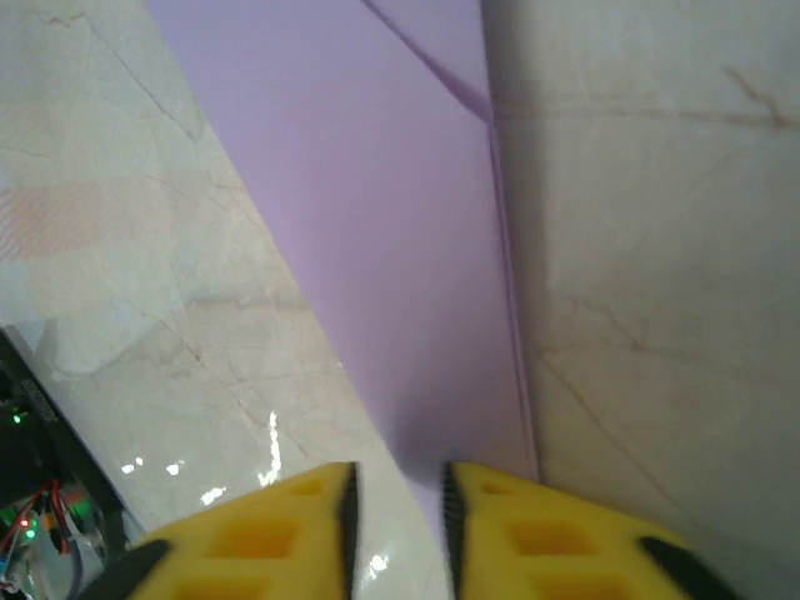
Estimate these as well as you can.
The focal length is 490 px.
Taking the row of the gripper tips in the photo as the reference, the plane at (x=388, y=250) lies above it.
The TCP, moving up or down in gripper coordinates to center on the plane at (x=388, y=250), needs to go 42 mm up.
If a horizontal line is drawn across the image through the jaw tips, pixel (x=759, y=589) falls below it.
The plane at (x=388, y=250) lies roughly 45 mm from the fingertips.
